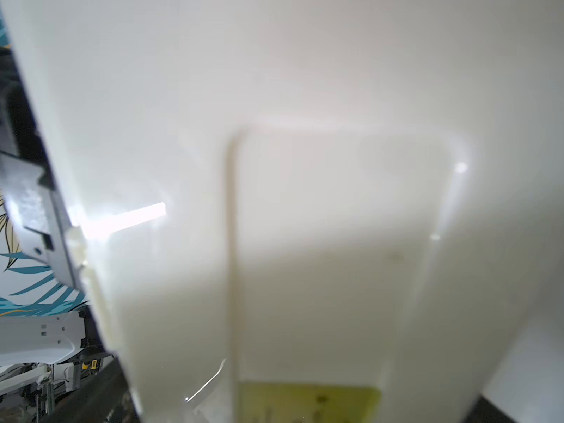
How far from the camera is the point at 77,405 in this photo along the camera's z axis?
0.060 metres

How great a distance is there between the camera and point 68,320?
1.258ft

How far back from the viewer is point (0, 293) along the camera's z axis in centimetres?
43.7

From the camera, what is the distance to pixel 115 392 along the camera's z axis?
7.3 cm
